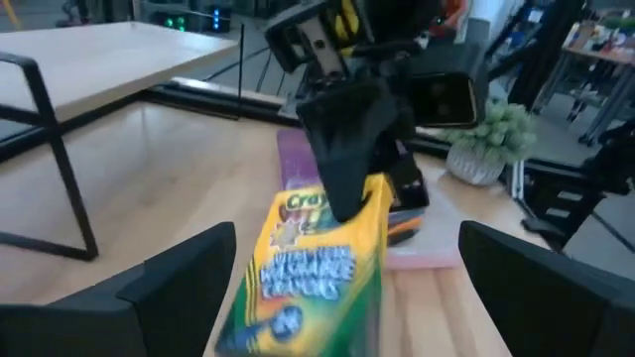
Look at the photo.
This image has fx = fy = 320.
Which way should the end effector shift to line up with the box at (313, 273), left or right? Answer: Left for the box at (313, 273).
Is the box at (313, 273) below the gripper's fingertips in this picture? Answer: Yes.
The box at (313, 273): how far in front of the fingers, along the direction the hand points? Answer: Around 30 mm to go.
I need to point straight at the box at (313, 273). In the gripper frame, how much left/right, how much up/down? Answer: It's 14 mm left and 36 mm down.
